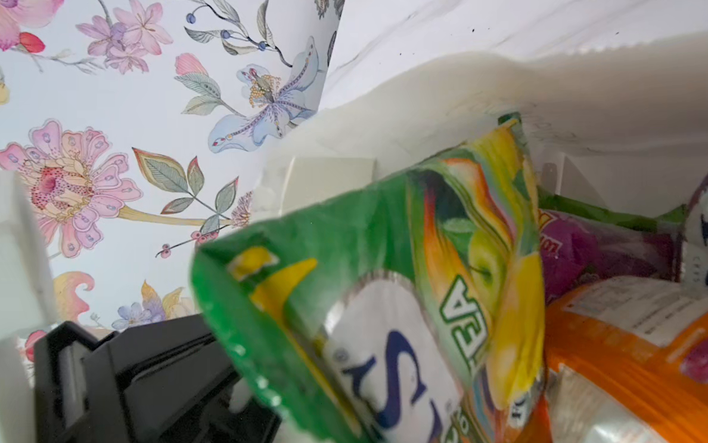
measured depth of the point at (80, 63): 503 millimetres
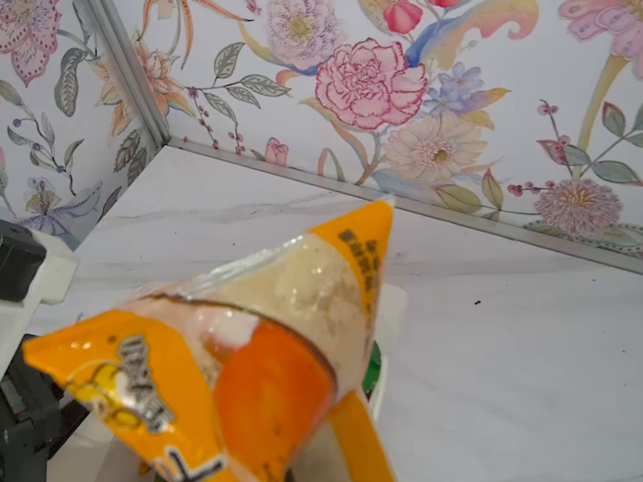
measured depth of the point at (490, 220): 680 millimetres
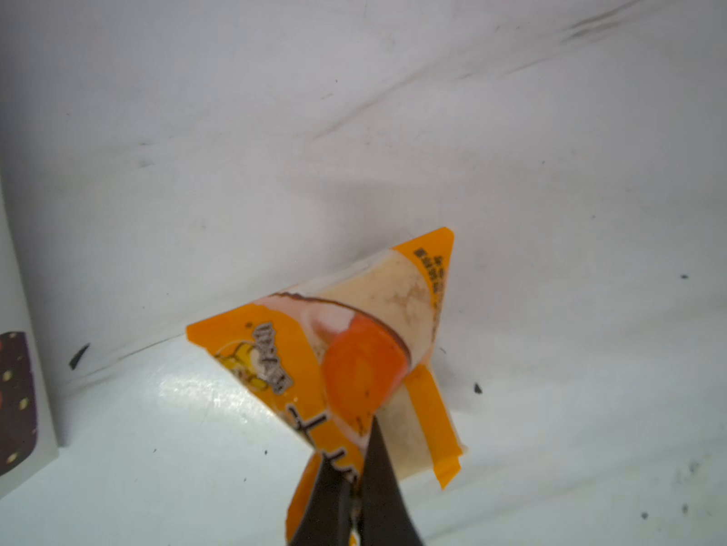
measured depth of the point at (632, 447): 142 millimetres
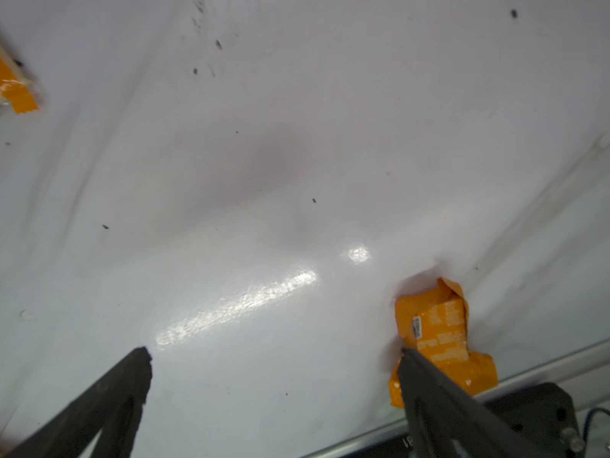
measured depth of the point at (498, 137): 162 millimetres
